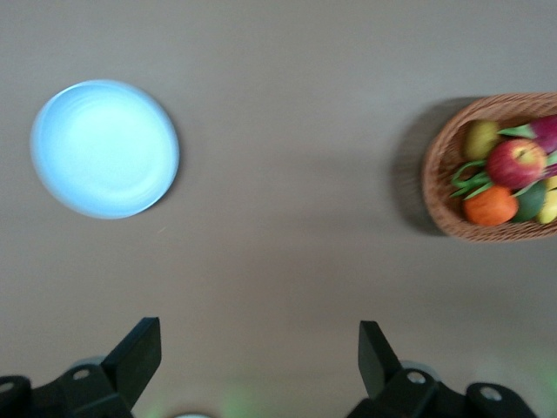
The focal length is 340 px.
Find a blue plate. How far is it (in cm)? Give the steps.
Position in the image: (105, 151)
Edge pixels: (56, 197), (153, 100)
Apparent span = sqrt((153 - 56)**2 + (197 - 100)**2) = 137 px
True span ~ 20.8 cm
Distance = focal length * true span / apparent span = 340 * 20.8 / 137 = 51.6 cm
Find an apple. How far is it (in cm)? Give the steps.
Position in the image: (515, 163)
Edge pixels: (516, 139), (516, 188)
Apparent span = 188 - 139 = 49 px
True span ~ 7.2 cm
Distance = focal length * true span / apparent span = 340 * 7.2 / 49 = 50.0 cm
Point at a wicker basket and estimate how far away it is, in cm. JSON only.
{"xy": [517, 109], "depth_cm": 54.4}
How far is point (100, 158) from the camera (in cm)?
51.5
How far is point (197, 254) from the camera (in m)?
0.58
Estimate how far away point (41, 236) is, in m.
0.54
